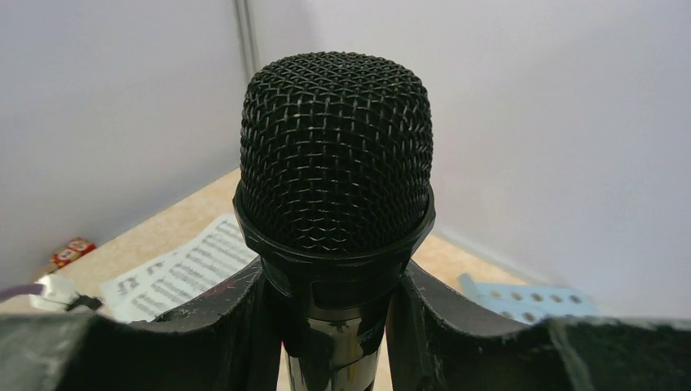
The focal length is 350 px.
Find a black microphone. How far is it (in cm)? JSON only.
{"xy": [334, 199], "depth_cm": 7.6}
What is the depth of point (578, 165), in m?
0.552
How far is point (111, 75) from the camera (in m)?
0.656
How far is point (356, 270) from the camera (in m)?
0.081
